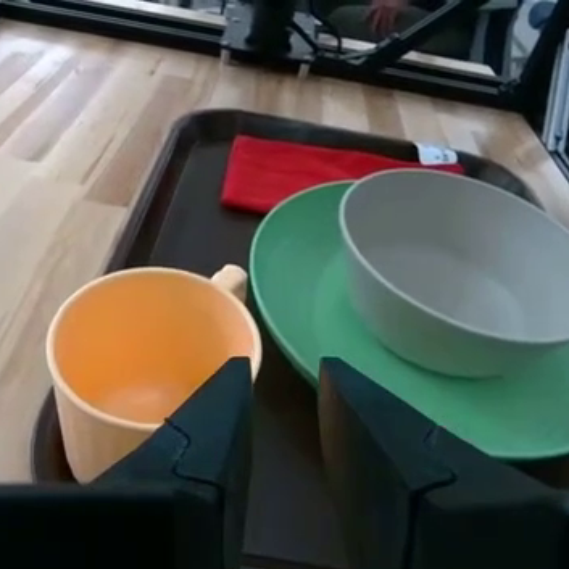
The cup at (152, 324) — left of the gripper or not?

yes

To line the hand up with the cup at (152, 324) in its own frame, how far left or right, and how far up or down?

55 mm to the left and 45 mm down

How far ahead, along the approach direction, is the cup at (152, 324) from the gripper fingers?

138 mm

